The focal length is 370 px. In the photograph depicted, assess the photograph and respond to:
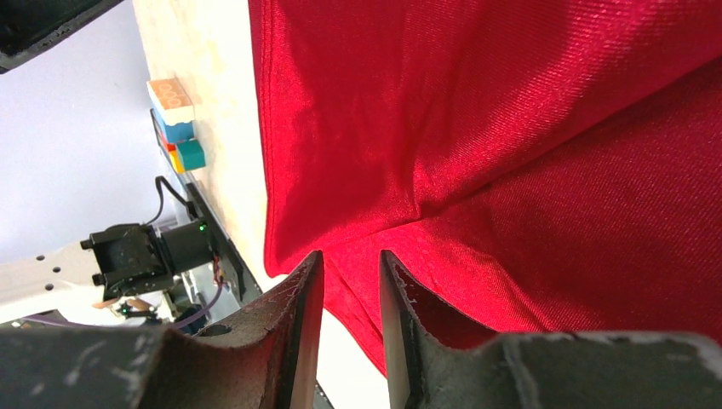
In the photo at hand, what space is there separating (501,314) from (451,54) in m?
0.091

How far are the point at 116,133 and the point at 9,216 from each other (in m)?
0.228

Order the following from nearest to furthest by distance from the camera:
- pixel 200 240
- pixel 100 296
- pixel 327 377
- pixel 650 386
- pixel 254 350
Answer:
1. pixel 650 386
2. pixel 254 350
3. pixel 327 377
4. pixel 100 296
5. pixel 200 240

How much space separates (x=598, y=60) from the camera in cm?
7.8

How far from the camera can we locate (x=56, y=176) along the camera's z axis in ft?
2.098

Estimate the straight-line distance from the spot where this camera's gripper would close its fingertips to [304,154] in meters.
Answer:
0.082

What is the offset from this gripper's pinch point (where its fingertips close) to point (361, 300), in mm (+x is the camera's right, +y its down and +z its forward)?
(4, 35, 71)

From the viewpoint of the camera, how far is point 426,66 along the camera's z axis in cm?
12.5

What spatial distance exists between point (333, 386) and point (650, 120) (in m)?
0.317

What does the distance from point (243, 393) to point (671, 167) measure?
0.314 ft

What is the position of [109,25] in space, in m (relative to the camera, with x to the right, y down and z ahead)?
(-0.381, -0.274, 0.550)

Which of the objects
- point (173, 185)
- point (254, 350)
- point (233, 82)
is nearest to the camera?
point (254, 350)

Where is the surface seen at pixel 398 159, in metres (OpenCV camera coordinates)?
(0.016, -0.019, 0.152)

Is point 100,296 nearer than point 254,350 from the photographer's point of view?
No

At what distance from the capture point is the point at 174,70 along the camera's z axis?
0.431 metres

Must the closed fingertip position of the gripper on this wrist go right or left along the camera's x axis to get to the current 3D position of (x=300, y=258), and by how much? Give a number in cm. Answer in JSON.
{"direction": "left", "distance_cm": 3.6}

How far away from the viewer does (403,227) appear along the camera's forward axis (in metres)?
0.163

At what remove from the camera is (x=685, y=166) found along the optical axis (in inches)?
3.05

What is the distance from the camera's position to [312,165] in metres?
0.206

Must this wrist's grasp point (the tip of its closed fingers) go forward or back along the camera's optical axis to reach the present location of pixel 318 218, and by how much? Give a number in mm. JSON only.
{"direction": "forward", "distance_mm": 68}

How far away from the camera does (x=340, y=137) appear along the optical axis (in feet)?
0.595

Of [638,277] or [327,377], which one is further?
[327,377]

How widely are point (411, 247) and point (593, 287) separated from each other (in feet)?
0.244

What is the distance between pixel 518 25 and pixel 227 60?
24.4 centimetres

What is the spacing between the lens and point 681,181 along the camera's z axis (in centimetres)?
7.9

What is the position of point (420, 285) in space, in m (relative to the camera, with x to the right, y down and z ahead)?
(0.017, 0.022, 0.104)

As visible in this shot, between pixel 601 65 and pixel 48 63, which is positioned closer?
pixel 601 65
